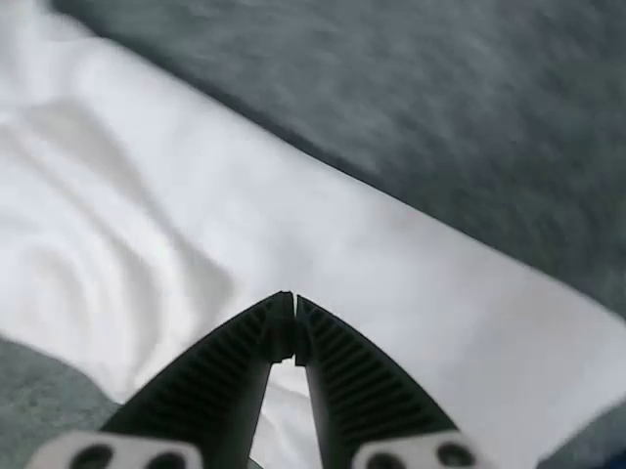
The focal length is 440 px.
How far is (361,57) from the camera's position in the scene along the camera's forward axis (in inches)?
7.00

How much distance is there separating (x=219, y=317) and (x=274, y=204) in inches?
2.29

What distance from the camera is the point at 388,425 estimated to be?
0.084 metres

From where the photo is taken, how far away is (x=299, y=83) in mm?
179

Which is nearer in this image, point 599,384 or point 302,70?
point 302,70

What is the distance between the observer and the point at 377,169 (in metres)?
0.190

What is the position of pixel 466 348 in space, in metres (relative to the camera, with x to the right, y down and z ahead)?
(0.069, 0.055, 0.214)

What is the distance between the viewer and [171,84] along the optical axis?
175 mm

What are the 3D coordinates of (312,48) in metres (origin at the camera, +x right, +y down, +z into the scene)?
(-0.004, -0.074, 0.176)

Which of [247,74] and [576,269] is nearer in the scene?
[247,74]

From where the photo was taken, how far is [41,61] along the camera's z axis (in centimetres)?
17.0

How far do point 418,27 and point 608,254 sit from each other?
0.446 ft

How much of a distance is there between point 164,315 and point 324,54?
132 mm

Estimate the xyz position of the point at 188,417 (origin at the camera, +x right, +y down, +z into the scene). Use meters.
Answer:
(-0.026, 0.035, 0.085)

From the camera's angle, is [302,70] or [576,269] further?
[576,269]

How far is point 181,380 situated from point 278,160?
4.43 inches

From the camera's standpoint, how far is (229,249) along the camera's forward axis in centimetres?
19.4

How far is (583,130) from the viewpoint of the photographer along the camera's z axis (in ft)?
0.628

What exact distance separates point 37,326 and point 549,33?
9.95 inches

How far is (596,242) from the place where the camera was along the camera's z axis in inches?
8.07

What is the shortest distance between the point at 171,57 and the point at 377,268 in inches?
4.82
